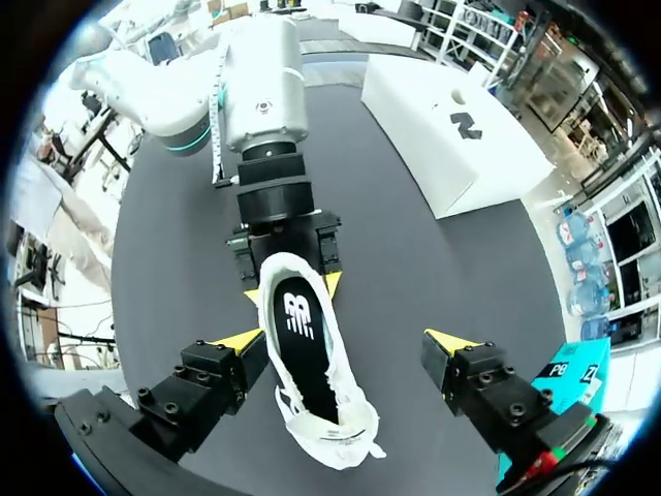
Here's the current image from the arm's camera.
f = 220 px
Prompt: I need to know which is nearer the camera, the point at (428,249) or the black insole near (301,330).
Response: The black insole near (301,330) is closest.

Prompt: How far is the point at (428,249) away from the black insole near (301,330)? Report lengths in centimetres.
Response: Just about 23.1 centimetres.

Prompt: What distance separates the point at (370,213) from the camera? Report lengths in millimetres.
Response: Maybe 346 millimetres.

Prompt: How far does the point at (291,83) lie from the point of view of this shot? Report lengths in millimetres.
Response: The point at (291,83) sits about 170 millimetres away.

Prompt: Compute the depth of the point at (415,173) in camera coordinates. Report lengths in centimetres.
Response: Looks like 36.8 centimetres.

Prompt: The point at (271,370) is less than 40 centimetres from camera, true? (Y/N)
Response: Y

